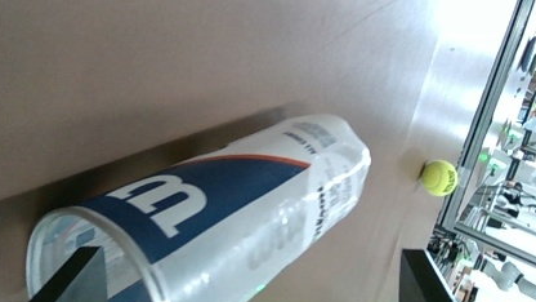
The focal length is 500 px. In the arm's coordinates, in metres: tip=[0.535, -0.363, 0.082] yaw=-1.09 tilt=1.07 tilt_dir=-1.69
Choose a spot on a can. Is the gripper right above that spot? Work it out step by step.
Can: at (195, 236)
Spot straight below the gripper: (125, 204)
Gap right in the picture ≈ 0.011 m
Gap up in the picture ≈ -0.017 m
Picture right, in the arm's axes = (cos(yaw), sin(yaw)) = (cos(-1.09), sin(-1.09)) = (0.462, -0.887)
Picture up, in the arm's axes = (-sin(yaw), cos(yaw)) = (0.887, 0.462)
Move = gap right × picture right + gap up × picture up = 0.011 × (0.462, -0.887) + (-0.017) × (0.887, 0.462) = (-0.010, -0.018) m
New position = tip + move = (0.535, -0.363) + (-0.010, -0.018) = (0.525, -0.381) m
Distance to move = √((-0.010)² + (-0.018)²) = 0.021 m
Lined up (within 0.02 m)? 0.021 ≥ 0.02, so no
